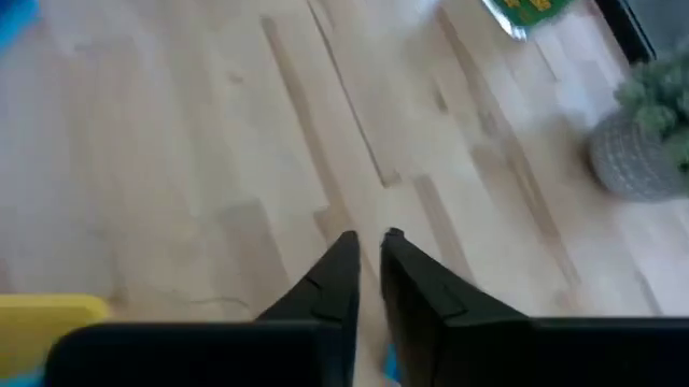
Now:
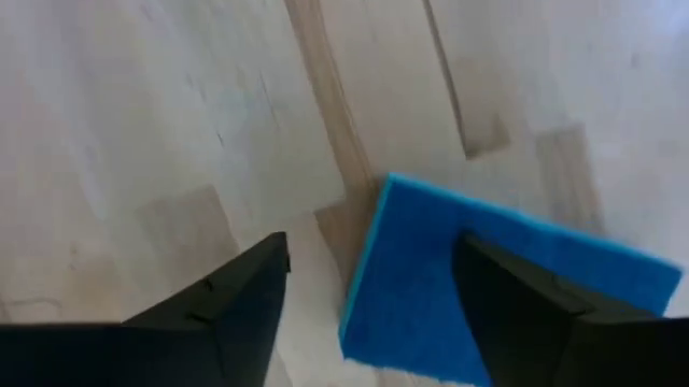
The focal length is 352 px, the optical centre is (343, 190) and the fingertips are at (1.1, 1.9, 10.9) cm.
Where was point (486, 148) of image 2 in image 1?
[392, 182]
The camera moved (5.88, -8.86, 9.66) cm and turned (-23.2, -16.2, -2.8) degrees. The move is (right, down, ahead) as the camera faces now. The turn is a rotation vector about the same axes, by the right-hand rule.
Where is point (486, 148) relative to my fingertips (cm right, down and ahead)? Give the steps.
In image 1: (392, 182)
Lens distortion: small
Corrected for the turn = (392, 182) rotated by (23.2, 16.2, 2.8) degrees = (518, 26)
Parallax in y = 26 - 148 = -122 px
Pixels from centre = 26 - 190 = -164 px
Depth = (focal length × move down - pixels from centre × move ahead) / parallax = (352 × (-8.86) - (-164) × 9.66) / (-122) = (-3118.72 - (-1584.24)) / (-122) = -1534.48 / (-122) = 12.6 cm
Right of the camera = (x - centre x) × depth / focal length = (486 - 343) × 12.6 / 352 = 5.1 cm
Down from the camera = (y - centre y) × depth / focal length = (148 - 190) × 12.6 / 352 = -1.5 cm
Offset = (right, down, depth) - fingertips = (5.1, -1.5, 12.6) - (1.1, 1.9, 10.9) = (4.0, -3.4, 1.7) cm
Would the fingertips close on that exact spot? no
